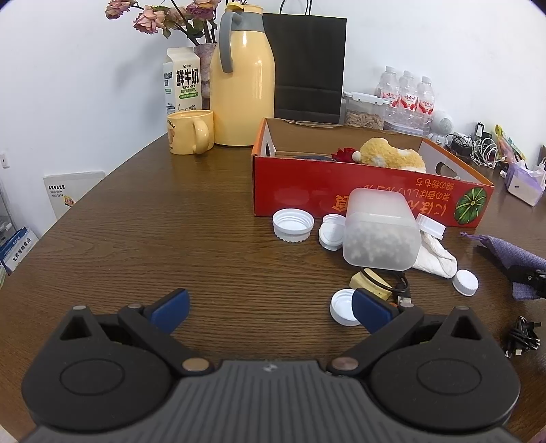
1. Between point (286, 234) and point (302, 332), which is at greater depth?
point (286, 234)
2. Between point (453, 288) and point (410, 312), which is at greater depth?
point (453, 288)
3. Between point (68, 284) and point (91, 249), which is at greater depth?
point (91, 249)
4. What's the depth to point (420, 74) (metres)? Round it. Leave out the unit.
0.58
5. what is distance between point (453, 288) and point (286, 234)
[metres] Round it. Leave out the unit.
0.18
